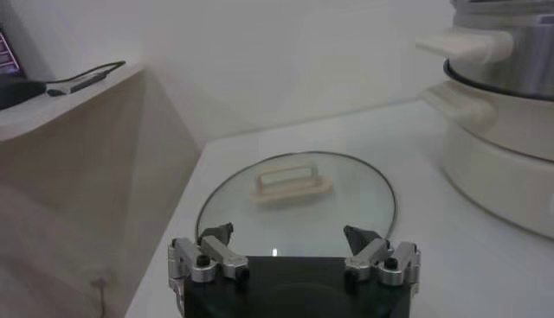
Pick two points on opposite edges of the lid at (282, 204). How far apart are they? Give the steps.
Physical span ≈ 27.8 cm
Edge pixels: (204, 204), (396, 204)
Span in the image = 396 - 204 = 192 px
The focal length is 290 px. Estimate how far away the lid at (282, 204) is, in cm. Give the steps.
Depth = focal length × physical span / span in the image = 290 × 27.8 / 192 = 42.0 cm
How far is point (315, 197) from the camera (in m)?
0.406
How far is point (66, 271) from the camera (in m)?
0.875
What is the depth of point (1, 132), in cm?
30.4
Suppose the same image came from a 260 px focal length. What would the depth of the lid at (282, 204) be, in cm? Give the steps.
Depth = focal length × physical span / span in the image = 260 × 27.8 / 192 = 37.6 cm
